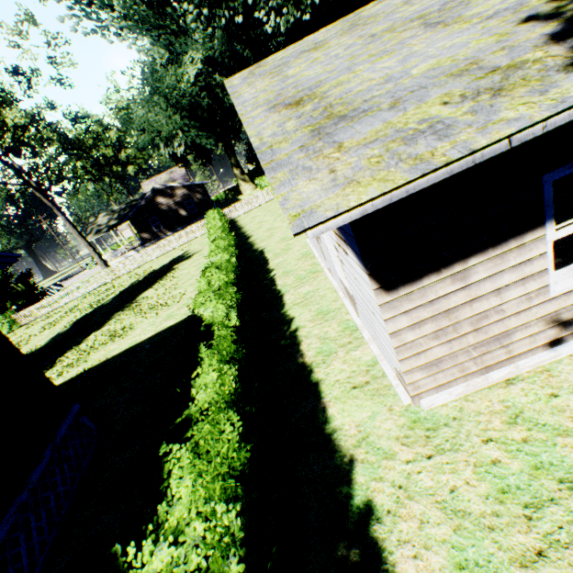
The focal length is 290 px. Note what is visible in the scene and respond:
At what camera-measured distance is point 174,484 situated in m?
3.00

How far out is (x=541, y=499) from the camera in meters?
3.01

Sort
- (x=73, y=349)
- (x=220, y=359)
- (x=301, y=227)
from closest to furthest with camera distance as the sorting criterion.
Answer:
(x=301, y=227) → (x=220, y=359) → (x=73, y=349)

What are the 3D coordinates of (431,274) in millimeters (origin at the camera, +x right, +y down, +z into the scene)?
(1730, -149, 3514)

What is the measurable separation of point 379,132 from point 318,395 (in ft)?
14.8

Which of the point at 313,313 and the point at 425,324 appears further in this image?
the point at 313,313

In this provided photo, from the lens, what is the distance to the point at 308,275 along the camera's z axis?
1034 centimetres

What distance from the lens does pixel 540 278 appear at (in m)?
3.67

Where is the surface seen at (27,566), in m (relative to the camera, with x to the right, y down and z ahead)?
(-4.04, 4.36, 4.56)

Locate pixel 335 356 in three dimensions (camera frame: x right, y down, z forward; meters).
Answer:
(1.04, 1.48, 6.17)

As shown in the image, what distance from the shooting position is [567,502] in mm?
2908

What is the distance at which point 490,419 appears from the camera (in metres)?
3.87

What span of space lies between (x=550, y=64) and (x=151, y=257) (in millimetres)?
32060

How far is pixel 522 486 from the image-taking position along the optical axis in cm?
316

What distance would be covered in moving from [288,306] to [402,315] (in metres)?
5.50

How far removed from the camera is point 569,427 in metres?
3.43

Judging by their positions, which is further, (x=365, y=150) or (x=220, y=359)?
(x=220, y=359)

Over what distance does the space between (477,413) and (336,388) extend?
220 centimetres

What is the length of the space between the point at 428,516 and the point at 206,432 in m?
2.68

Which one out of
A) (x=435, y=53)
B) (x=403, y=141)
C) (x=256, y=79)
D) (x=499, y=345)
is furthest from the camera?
(x=256, y=79)

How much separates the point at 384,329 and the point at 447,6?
4.52m

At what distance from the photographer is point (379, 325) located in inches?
165
